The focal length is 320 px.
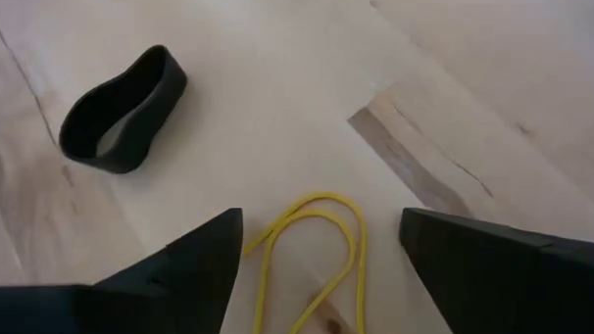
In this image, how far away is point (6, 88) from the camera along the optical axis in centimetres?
14.5

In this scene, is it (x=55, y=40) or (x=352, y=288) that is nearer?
(x=352, y=288)

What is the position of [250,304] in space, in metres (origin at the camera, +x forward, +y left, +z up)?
(0.109, 0.016, -0.047)

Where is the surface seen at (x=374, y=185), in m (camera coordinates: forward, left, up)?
(0.115, -0.028, -0.007)

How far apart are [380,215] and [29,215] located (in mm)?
139

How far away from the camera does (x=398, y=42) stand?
0.425ft

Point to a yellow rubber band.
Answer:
(315,252)

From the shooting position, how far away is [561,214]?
0.106 meters

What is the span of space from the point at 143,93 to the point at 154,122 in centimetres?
1.3

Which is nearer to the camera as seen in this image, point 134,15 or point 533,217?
point 533,217

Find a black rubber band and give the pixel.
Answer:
(124, 111)

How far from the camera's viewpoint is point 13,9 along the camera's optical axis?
0.520ft

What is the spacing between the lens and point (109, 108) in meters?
0.124

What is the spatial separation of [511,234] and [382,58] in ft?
0.276

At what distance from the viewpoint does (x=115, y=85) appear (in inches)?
4.67

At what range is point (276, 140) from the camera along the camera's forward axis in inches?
4.88

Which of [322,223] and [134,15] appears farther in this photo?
[134,15]

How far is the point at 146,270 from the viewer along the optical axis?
65 millimetres

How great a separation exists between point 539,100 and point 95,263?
177 mm
